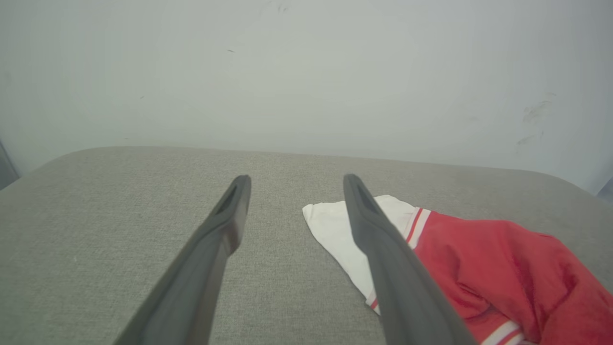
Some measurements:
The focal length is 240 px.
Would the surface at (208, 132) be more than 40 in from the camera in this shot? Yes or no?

no

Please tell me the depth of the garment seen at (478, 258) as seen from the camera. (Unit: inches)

8.1 in

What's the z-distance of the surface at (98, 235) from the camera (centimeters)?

24.2 cm

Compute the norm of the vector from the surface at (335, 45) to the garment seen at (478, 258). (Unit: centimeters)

48.4 cm

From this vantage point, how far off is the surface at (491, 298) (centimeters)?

18.2 cm

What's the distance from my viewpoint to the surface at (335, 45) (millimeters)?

523 mm

